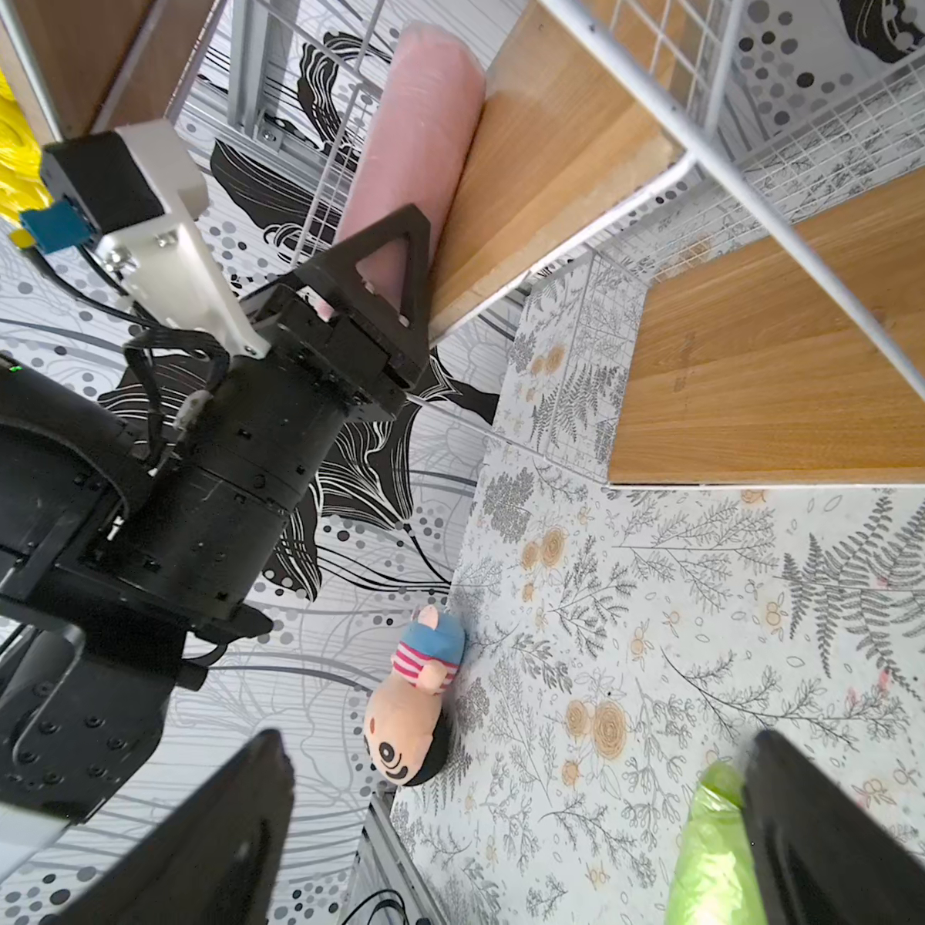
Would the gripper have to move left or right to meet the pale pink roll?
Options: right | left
left
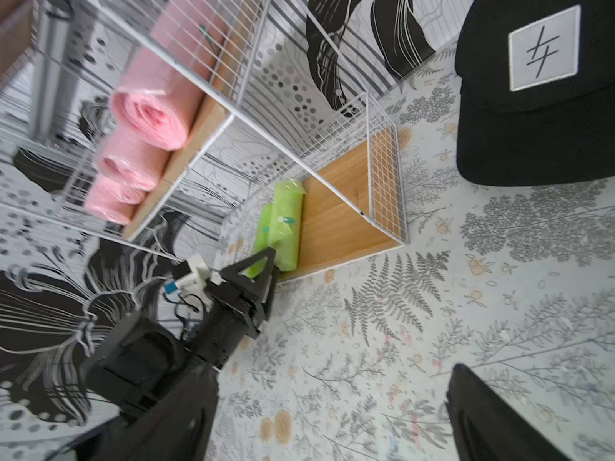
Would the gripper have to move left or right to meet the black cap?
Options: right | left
right
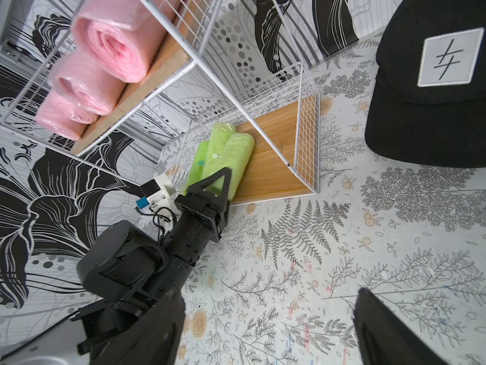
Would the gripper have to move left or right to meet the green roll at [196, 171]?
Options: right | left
left
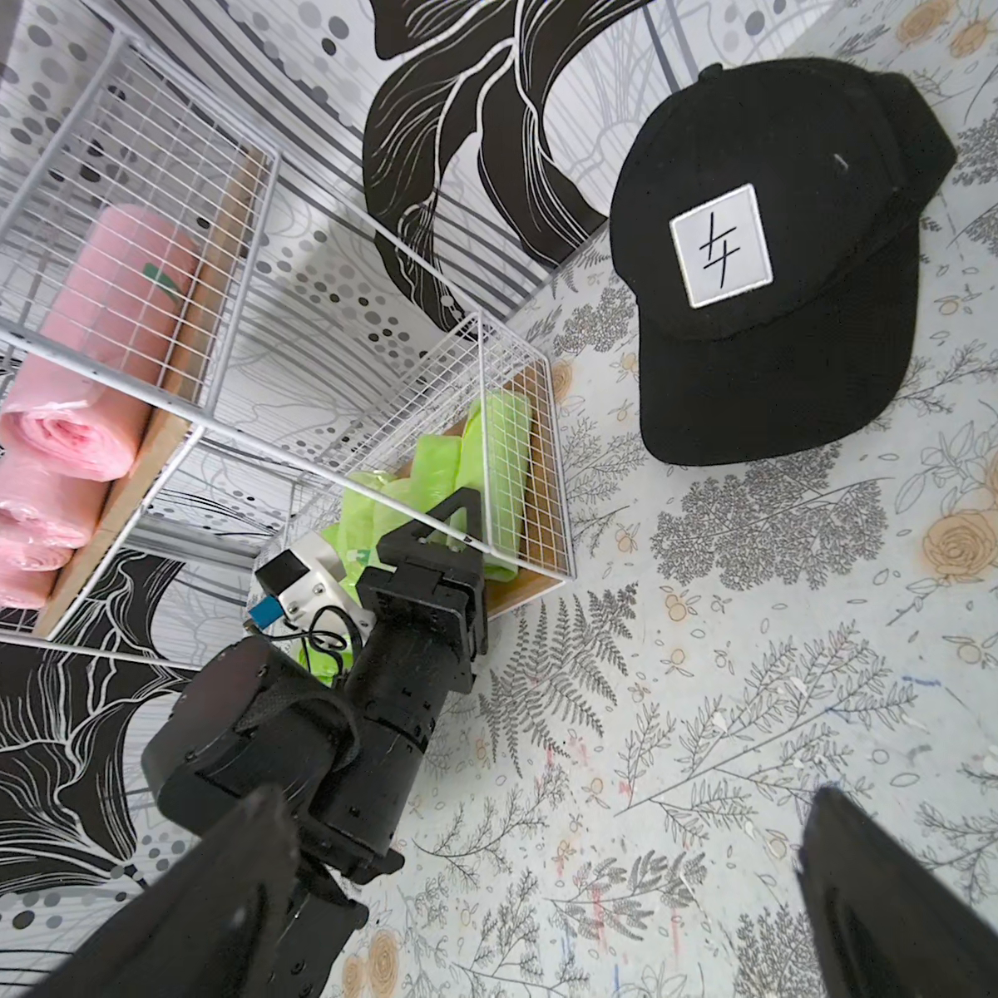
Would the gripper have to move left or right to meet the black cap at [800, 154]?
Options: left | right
right
